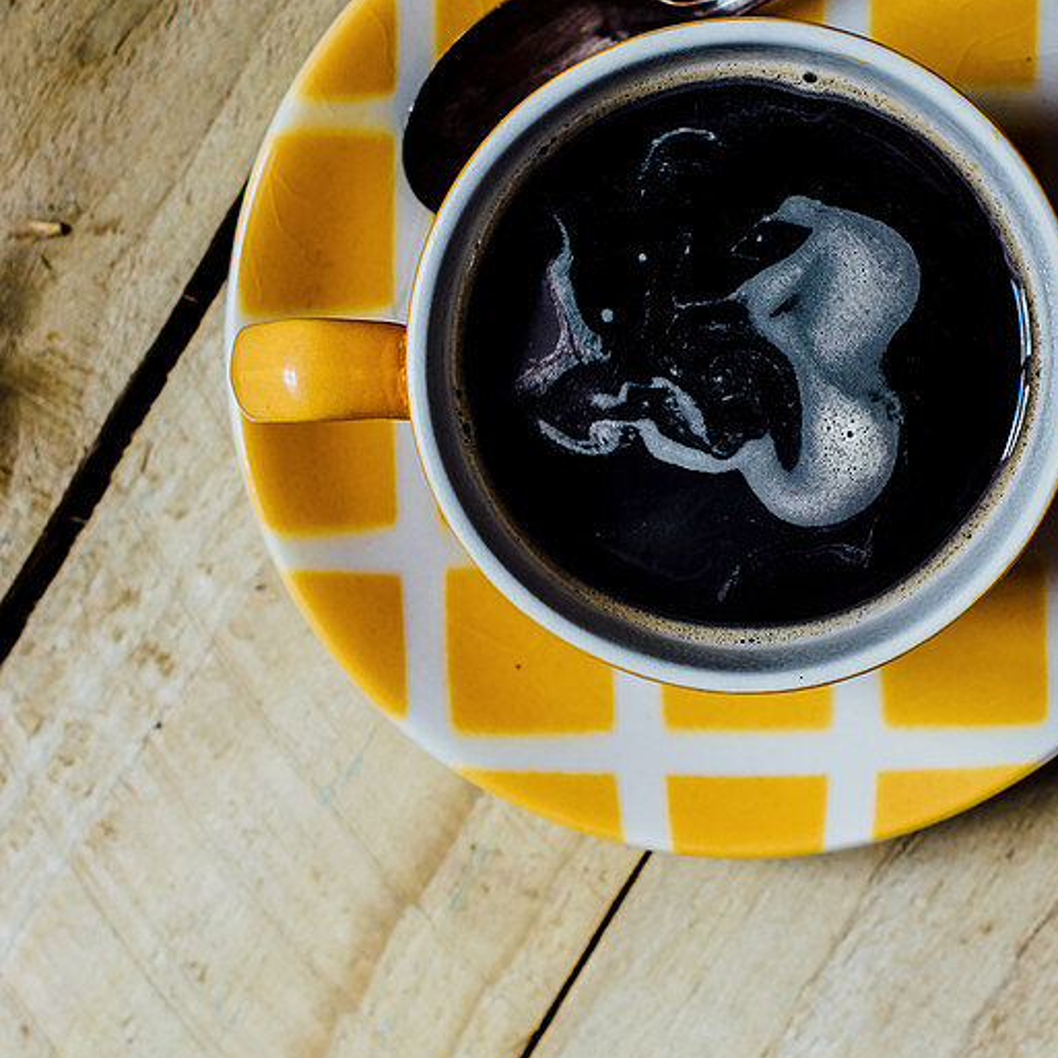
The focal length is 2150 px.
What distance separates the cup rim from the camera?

28.9 cm.

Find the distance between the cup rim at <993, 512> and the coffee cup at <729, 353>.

4.2 cm.

